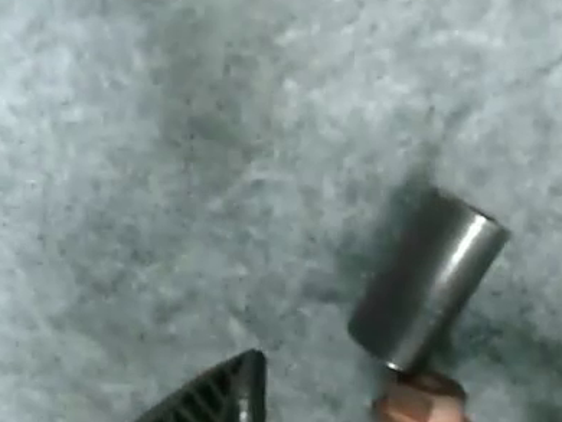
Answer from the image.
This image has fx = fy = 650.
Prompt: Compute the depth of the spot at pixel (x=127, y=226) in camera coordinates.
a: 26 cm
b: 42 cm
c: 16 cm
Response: c: 16 cm

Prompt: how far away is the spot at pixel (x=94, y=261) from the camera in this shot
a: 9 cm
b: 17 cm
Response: b: 17 cm

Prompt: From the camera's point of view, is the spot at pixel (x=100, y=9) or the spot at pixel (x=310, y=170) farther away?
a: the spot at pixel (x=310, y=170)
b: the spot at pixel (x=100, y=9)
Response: b: the spot at pixel (x=100, y=9)

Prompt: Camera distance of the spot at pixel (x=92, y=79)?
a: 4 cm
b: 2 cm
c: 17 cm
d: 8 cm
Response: c: 17 cm

